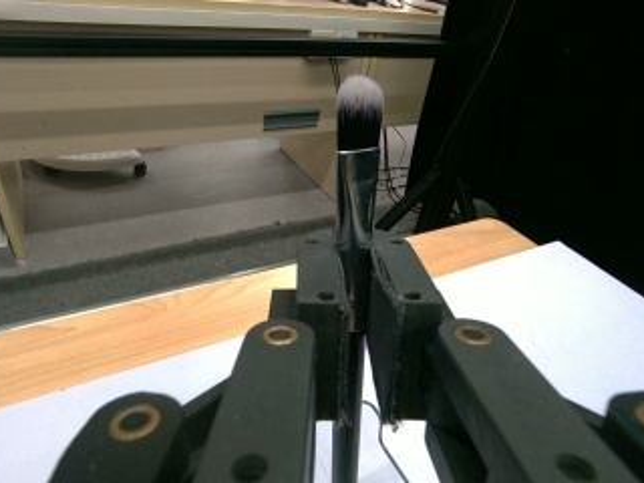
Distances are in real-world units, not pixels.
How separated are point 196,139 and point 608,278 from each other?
1186 mm

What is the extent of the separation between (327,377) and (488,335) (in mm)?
30

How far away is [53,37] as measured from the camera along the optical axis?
79.5cm

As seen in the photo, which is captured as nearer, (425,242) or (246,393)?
(246,393)

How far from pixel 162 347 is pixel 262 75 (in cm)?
115.5

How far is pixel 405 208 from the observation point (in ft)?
5.065

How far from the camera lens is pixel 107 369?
0.359m

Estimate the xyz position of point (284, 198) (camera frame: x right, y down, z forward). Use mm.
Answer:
(-155, -178, 1795)

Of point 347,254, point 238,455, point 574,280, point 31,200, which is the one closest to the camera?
point 238,455

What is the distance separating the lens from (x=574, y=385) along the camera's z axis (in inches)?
15.63

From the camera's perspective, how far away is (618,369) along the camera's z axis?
1.384 feet

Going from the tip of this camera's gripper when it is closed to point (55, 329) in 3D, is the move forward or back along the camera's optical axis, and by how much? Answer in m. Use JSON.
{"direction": "forward", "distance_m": 0.268}

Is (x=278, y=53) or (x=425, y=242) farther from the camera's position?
(x=278, y=53)

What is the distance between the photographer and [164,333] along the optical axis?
0.398m

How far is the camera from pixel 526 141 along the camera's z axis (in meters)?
1.423

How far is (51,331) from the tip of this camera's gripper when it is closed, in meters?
0.371

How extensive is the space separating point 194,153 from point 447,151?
3.764ft

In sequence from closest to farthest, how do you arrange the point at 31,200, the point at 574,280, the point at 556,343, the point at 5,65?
the point at 556,343 → the point at 574,280 → the point at 5,65 → the point at 31,200

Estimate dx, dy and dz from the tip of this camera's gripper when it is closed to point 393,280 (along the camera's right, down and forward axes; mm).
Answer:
(9, 0, -27)

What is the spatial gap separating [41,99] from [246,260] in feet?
2.382

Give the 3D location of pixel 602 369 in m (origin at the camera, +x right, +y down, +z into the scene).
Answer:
(0.264, 0.120, 0.419)

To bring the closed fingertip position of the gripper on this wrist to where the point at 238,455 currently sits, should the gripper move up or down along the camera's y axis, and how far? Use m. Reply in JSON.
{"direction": "down", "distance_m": 0.017}

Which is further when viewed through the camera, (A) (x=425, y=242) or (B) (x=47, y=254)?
(B) (x=47, y=254)

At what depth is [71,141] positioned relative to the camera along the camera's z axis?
1.192 meters

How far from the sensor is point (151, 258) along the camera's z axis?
1376 mm

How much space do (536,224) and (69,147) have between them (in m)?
1.447

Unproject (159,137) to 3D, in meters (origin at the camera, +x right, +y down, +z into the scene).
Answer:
(-0.497, -0.317, 1.316)
